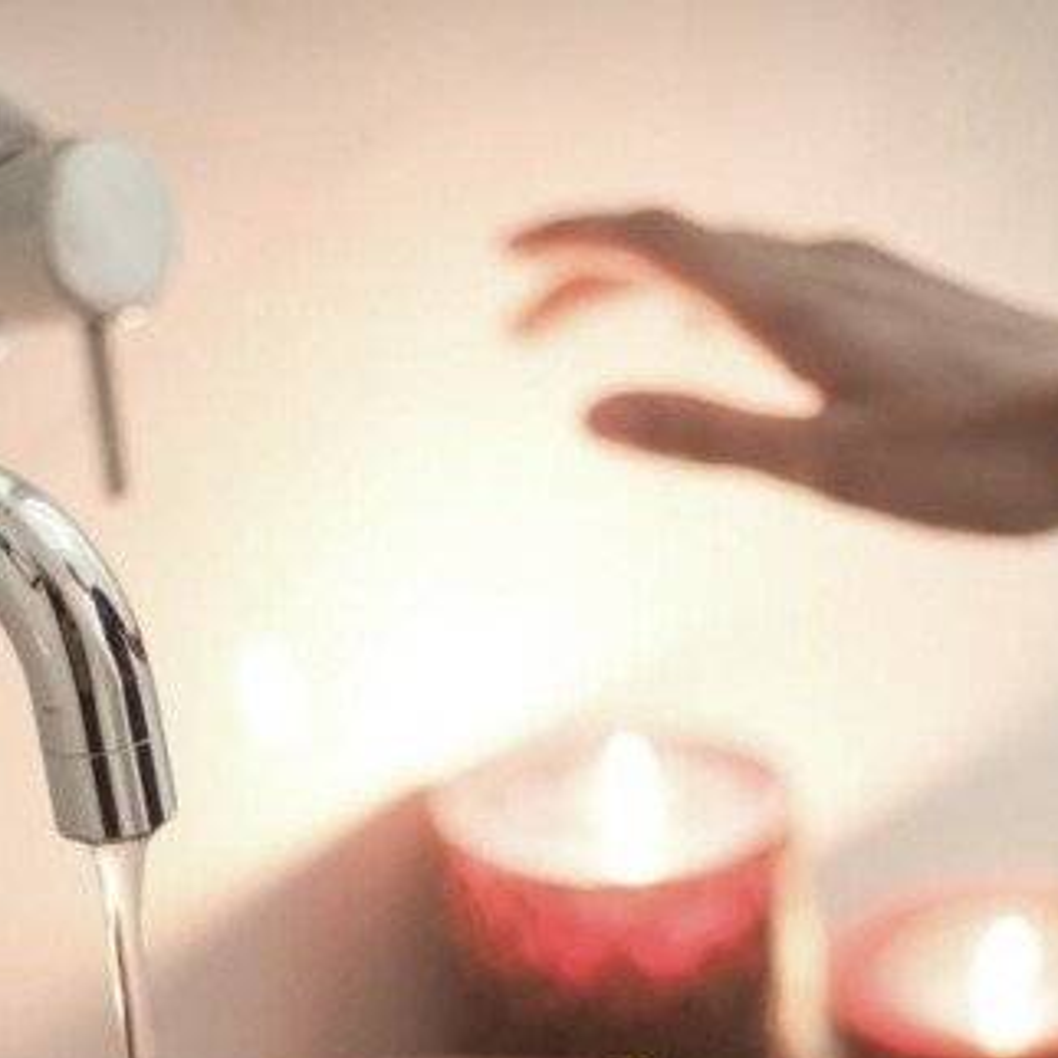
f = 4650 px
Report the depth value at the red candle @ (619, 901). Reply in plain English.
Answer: The camera sees the red candle @ (619, 901) at a depth of 1116 millimeters.
